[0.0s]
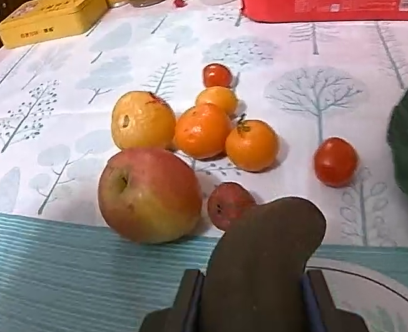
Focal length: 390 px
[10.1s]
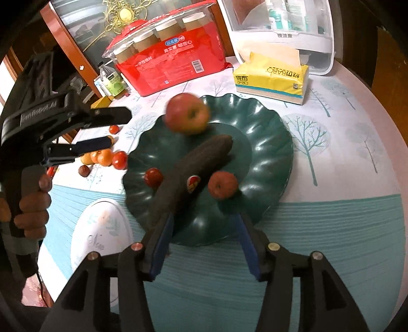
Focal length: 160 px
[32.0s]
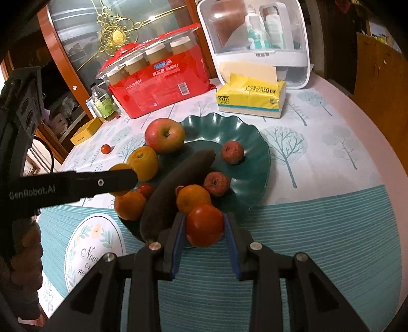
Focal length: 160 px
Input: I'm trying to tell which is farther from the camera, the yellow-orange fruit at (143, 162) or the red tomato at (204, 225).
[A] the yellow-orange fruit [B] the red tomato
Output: [A] the yellow-orange fruit
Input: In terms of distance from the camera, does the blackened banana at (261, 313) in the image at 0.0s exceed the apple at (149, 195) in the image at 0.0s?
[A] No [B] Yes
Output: [A] No
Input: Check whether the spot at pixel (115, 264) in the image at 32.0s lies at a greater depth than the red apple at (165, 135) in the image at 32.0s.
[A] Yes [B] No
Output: [B] No
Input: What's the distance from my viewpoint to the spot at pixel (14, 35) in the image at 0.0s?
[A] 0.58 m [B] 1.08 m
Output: [A] 0.58 m
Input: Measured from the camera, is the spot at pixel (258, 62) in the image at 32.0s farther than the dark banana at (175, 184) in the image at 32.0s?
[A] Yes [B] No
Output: [A] Yes
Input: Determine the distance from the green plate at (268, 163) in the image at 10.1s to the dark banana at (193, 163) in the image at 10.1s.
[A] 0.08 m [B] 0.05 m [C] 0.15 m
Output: [A] 0.08 m
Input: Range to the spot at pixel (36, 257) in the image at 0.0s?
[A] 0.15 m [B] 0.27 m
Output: [B] 0.27 m
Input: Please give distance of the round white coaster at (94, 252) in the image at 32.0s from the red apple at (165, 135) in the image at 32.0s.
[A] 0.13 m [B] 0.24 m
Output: [B] 0.24 m
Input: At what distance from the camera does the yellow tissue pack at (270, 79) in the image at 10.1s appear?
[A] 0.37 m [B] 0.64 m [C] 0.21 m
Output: [C] 0.21 m
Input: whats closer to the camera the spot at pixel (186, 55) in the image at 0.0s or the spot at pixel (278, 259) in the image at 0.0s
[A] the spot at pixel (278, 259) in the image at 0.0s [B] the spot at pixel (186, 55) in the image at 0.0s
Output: [A] the spot at pixel (278, 259) in the image at 0.0s
